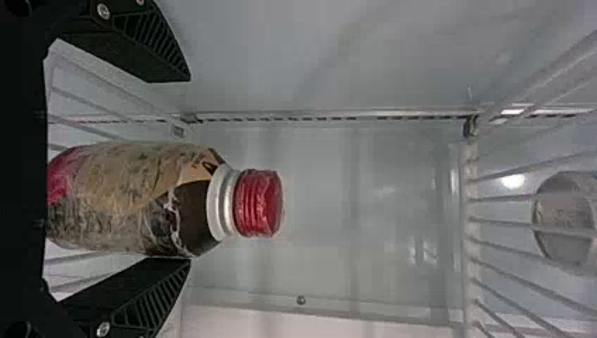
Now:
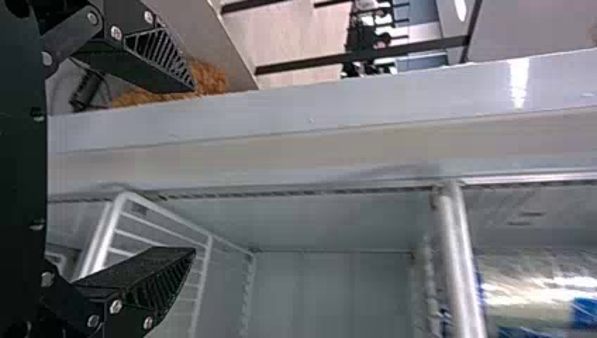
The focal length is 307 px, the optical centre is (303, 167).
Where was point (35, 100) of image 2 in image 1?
on the gripper
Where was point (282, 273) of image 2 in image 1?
[239, 158]
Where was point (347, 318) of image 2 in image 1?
[346, 226]
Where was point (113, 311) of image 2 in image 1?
on the gripper
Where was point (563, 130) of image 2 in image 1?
out of view
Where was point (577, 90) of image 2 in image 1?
out of view
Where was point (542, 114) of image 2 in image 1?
out of view
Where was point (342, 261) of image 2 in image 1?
[342, 136]
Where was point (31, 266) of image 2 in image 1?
on the gripper
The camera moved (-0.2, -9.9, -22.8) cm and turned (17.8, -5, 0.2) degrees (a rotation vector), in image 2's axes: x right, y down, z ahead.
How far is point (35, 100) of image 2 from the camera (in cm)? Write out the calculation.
Match in image 1: it moves with the camera, so can't triangulate
Estimated depth: about 7.8 cm
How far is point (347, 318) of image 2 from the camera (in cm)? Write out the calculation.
Match in image 1: (346, 226)
Lens distortion: small
With the camera's turn undone = (346, 226) rotated by (-17.8, 5, -0.2) degrees = (381, 337)
Shift in x = 381 - 347 = 34 px
Pixels from centre = 381 - 303 = 78 px
Depth = (focal length * move right - pixels from centre * move ahead) / shift = (307 * (-0.2) - 78 * (-22.8)) / 34 = (-61.4 - (-1778.4)) / 34 = 1717 / 34 = 50.5 cm
